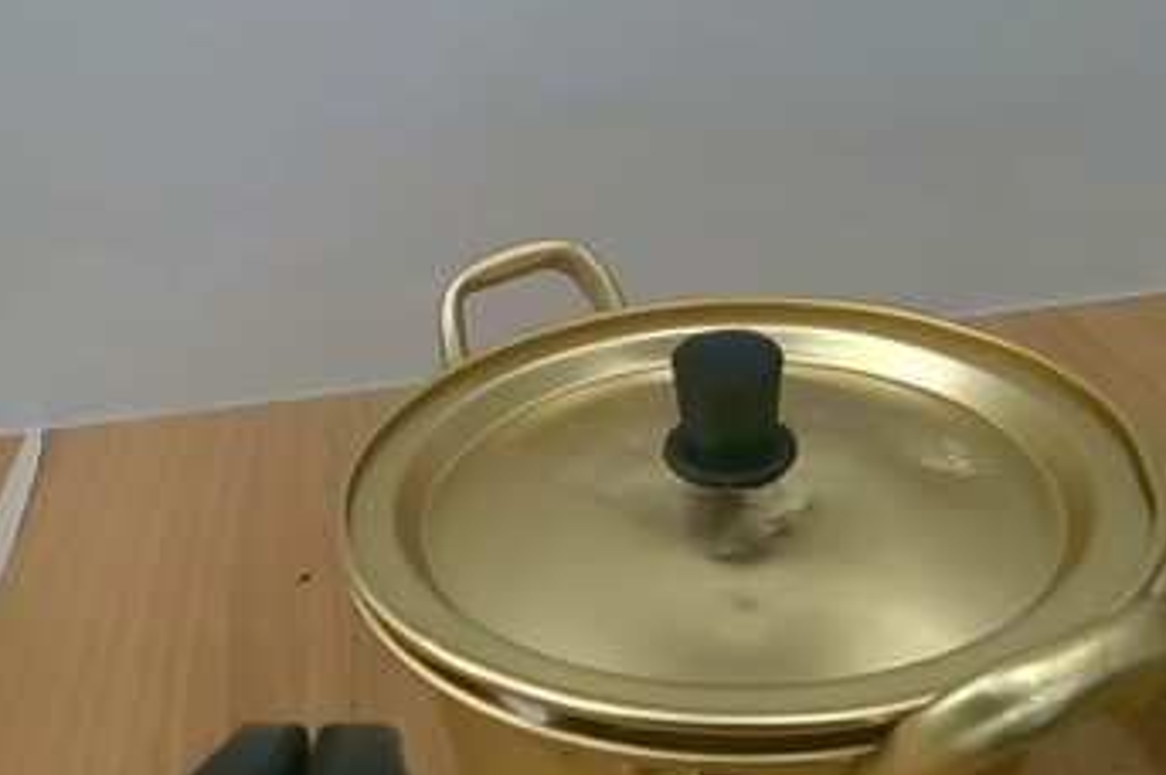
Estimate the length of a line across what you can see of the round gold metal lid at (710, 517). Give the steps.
Physical size ~ 16.5 cm
Edges: (344, 537), (1165, 493)
Apparent size = sqrt((1165 - 344)**2 + (537 - 493)**2) = 822 px
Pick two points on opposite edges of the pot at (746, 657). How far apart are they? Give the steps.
Physical size ~ 15.6 cm
Edges: (342, 526), (1151, 690)
Apparent size = sqrt((1151 - 342)**2 + (690 - 526)**2) = 825 px
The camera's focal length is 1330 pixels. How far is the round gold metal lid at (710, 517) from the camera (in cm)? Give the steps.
Depth = focal length * physical size / apparent size = 1330 * 16.5 / 822 = 26.7 cm
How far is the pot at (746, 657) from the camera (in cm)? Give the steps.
Depth = focal length * physical size / apparent size = 1330 * 15.6 / 825 = 25.1 cm
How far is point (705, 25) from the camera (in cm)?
43.0
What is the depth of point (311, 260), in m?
0.466
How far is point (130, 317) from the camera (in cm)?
47.4
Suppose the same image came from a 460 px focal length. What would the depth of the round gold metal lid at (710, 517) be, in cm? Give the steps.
Depth = focal length * physical size / apparent size = 460 * 16.5 / 822 = 9.2 cm
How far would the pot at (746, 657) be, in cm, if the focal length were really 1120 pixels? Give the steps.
Depth = focal length * physical size / apparent size = 1120 * 15.6 / 825 = 21.2 cm
